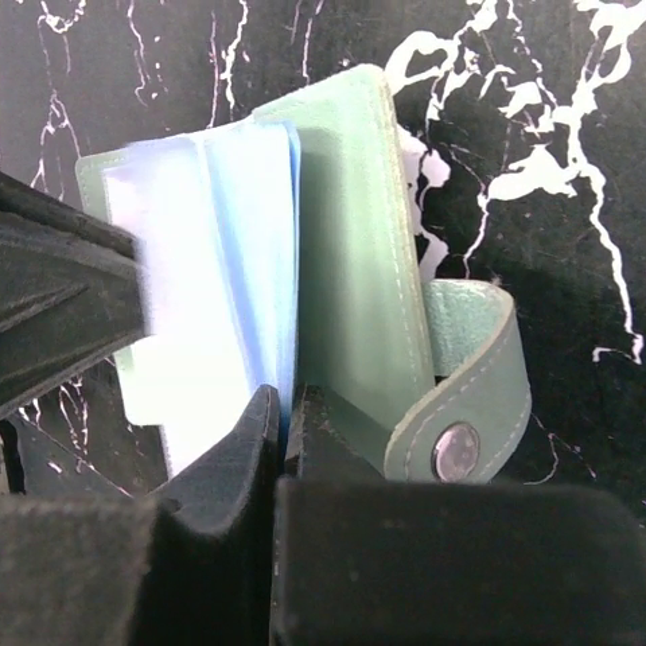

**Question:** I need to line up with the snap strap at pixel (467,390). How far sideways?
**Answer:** right: 0.035 metres

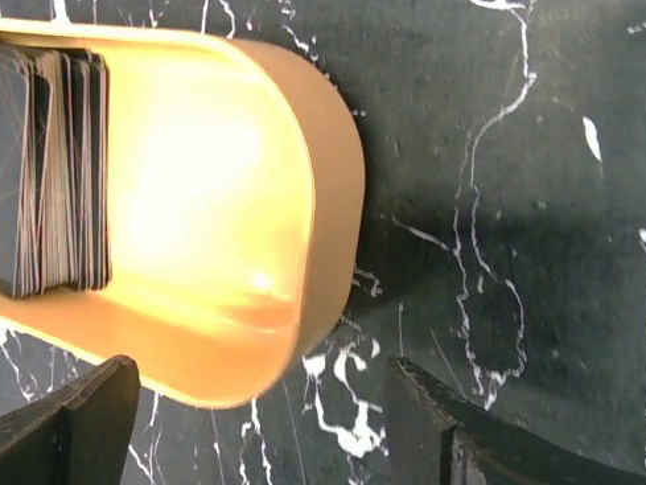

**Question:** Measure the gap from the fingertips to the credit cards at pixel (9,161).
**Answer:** about 0.117 metres

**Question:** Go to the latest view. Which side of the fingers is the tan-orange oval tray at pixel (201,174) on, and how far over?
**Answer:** left: 0.020 metres

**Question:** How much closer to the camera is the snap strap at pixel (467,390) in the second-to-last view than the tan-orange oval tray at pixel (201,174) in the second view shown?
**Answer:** 0.084 metres

